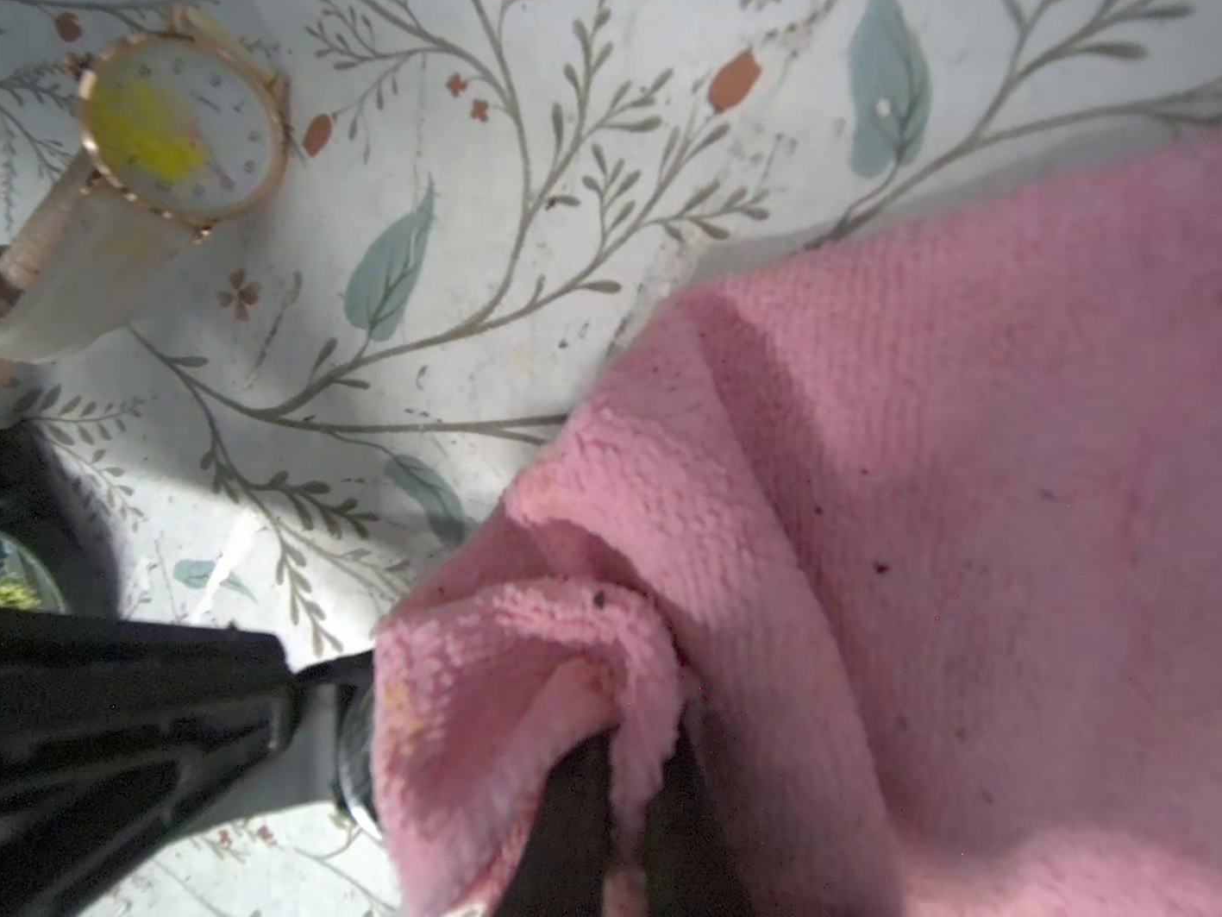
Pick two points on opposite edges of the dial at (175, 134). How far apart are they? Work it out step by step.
True size ≈ 3.0 cm
Edge pixels: (126, 188), (239, 68)
Size in pixels = √((239 − 126)² + (188 − 68)²) = 165 px
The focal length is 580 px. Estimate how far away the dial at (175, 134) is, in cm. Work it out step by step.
Distance = focal length × true size ÷ size in pixels = 580 × 3.0 ÷ 165 = 10.5 cm
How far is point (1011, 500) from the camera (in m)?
0.083
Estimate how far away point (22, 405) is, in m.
0.150
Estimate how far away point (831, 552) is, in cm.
8.8
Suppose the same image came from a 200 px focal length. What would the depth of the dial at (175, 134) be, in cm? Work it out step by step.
Distance = focal length × true size ÷ size in pixels = 200 × 3.0 ÷ 165 = 3.6 cm
